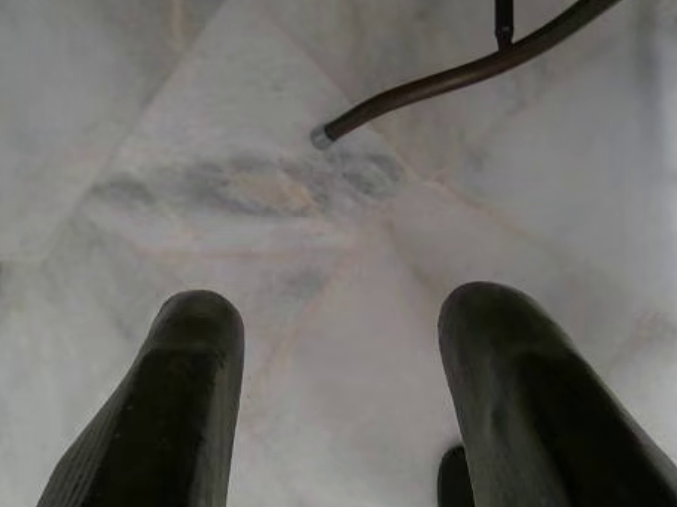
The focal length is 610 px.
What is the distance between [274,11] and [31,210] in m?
0.392

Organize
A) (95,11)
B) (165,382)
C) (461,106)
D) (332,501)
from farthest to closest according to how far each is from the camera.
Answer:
(95,11)
(461,106)
(332,501)
(165,382)

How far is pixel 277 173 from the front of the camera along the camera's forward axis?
2.338ft

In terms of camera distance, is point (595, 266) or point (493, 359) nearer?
point (493, 359)

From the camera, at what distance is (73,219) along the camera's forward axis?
2.402ft

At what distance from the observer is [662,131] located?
2.271ft

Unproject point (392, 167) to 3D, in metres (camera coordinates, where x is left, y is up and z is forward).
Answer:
(-0.060, 0.098, 0.702)

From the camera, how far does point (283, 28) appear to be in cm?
75.5

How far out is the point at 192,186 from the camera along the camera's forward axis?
721 mm

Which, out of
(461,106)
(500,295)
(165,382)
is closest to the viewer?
(165,382)

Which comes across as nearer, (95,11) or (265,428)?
(265,428)

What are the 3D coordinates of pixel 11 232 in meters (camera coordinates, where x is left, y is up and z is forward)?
(0.412, 0.027, 0.741)

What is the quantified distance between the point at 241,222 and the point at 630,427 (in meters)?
0.654

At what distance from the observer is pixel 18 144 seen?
780 millimetres

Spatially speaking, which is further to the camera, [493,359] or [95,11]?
[95,11]

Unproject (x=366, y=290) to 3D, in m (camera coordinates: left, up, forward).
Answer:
(-0.030, -0.041, 0.673)

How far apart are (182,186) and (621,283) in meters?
0.504

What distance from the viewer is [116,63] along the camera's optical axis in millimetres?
788

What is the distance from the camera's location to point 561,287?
662 mm

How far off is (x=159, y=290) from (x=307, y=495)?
285mm

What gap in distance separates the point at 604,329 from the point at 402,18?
42.3 centimetres

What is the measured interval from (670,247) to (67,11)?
0.813 metres

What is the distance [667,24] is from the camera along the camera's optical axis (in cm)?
71.3
